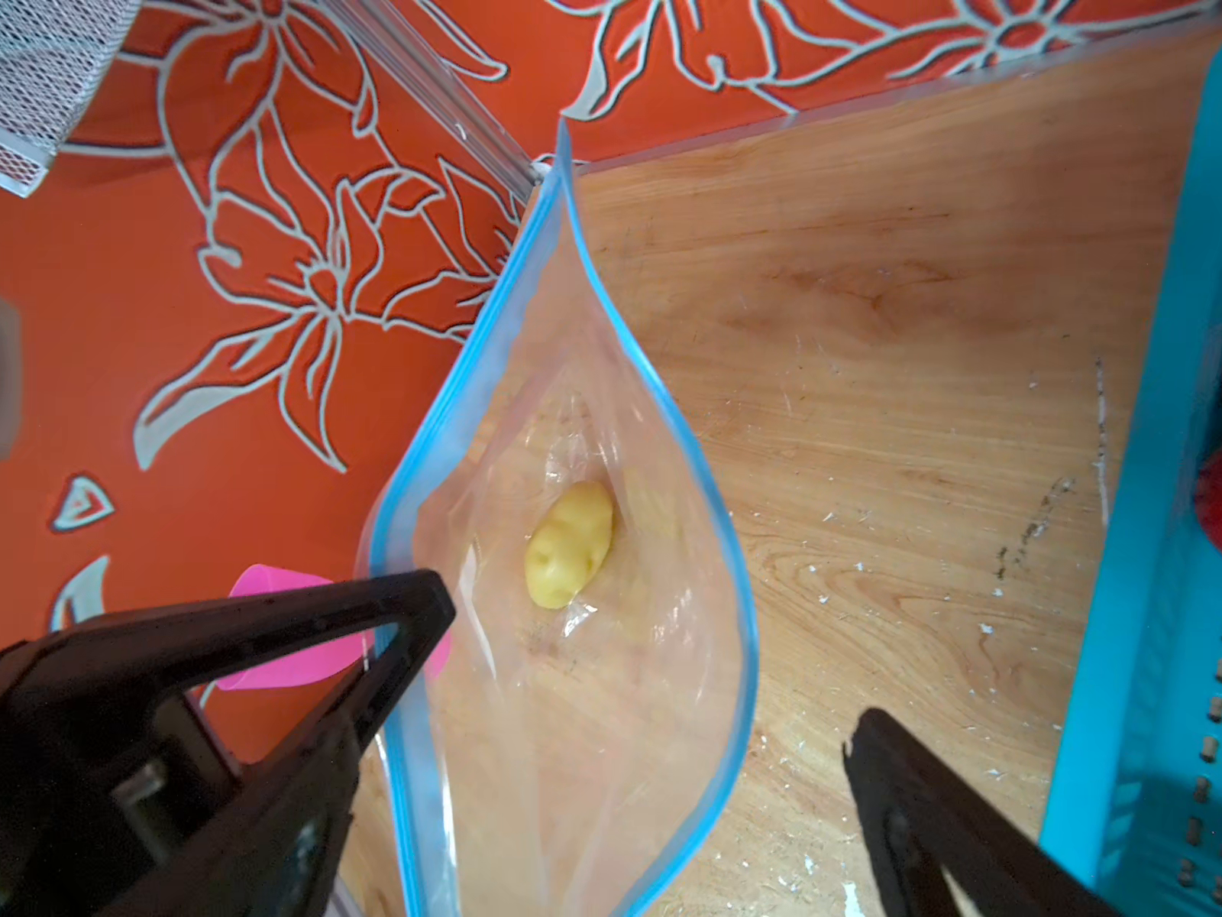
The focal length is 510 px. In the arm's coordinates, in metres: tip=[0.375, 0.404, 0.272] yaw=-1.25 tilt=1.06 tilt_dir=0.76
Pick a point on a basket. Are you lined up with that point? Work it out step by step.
Basket: at (1201, 807)
Spot straight below the gripper: (885, 709)
Offset right in the image ≈ 0.108 m
Offset up in the image ≈ -0.032 m
Image right, in the arm's axes = (cos(yaw), sin(yaw)) = (cos(-1.25), sin(-1.25)) = (0.315, -0.949)
Image up, in the arm's axes = (-sin(yaw), cos(yaw)) = (0.949, 0.315)
Move = offset right × image right + offset up × image up = 0.108 × (0.315, -0.949) + (-0.032) × (0.949, 0.315) = (0.004, -0.113) m
Target = tip + move = (0.375, 0.404) + (0.004, -0.113) = (0.379, 0.291) m
Distance to move = √(0.004² + (-0.113)²) = 0.113 m
Lined up (within 0.02 m)? 0.113 ≥ 0.02, so no
